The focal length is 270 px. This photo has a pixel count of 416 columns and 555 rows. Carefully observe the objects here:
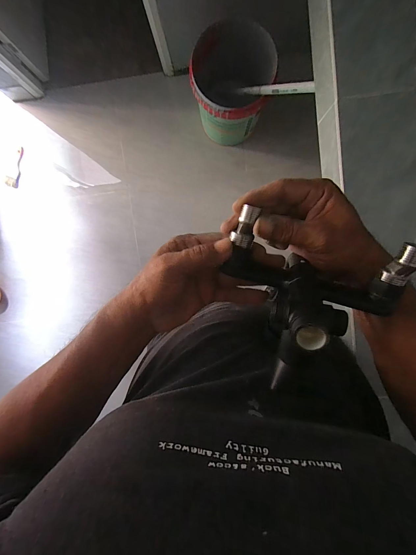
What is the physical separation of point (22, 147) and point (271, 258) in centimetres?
158.0

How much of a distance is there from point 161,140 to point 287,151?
2.082 ft

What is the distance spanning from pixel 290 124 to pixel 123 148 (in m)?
0.80

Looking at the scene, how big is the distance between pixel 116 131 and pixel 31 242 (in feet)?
2.35

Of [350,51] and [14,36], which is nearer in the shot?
[350,51]

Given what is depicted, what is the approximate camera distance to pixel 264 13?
2.821 feet

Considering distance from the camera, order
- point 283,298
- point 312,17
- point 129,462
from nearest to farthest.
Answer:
1. point 129,462
2. point 283,298
3. point 312,17

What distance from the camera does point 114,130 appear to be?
1.33m

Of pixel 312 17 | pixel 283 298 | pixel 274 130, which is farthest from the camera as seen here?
pixel 274 130

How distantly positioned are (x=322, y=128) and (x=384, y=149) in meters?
0.14

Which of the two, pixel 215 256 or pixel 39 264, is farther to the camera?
pixel 39 264

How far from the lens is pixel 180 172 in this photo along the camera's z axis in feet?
4.37

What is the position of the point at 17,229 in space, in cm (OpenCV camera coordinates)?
(-99.1, -24.8, 138.2)

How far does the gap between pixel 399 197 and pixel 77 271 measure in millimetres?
1355

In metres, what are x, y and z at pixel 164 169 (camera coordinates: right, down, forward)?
(-0.218, -0.545, 1.333)

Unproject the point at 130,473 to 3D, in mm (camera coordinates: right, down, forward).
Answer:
(-46, 117, 157)

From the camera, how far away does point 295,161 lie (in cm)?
123.6

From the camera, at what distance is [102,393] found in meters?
0.29

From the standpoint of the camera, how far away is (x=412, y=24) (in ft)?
1.56

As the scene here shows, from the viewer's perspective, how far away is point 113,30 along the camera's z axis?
1.49 meters

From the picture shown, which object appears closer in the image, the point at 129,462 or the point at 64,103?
the point at 129,462

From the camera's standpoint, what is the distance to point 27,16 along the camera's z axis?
4.011 feet

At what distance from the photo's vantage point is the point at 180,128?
137.7cm
